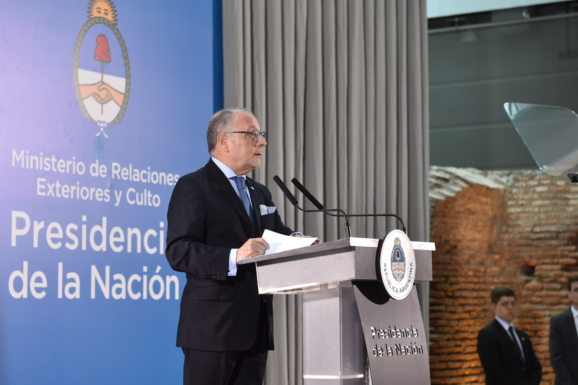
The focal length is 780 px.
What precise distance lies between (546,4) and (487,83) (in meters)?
0.73

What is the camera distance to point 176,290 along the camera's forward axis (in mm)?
4073

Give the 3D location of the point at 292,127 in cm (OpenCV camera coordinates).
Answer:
(2, -40, 474)

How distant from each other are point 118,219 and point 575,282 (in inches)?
148

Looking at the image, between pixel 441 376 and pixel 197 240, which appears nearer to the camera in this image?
pixel 197 240

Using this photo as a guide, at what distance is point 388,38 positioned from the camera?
5.59 m

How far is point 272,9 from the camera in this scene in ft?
15.4

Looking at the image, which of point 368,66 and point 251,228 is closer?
point 251,228

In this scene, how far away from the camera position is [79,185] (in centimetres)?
360

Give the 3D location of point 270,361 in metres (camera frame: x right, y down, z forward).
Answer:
(-0.11, 0.97, 4.46)

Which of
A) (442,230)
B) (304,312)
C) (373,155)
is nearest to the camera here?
(304,312)

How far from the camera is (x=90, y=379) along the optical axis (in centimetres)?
357

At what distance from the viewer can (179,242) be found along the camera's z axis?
8.56 ft

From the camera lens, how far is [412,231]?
18.3ft

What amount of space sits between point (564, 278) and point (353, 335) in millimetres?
4234

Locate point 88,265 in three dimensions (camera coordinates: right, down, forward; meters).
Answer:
(-0.94, 0.34, 3.61)

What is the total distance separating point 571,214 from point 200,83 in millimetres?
3302

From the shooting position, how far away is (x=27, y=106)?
3414 mm

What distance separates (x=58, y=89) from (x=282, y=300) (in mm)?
1803

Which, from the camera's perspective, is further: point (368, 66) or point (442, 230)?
point (442, 230)

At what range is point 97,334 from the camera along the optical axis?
11.9ft

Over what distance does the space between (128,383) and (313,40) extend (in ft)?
8.00

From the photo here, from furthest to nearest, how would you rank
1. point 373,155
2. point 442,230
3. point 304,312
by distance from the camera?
point 442,230 → point 373,155 → point 304,312
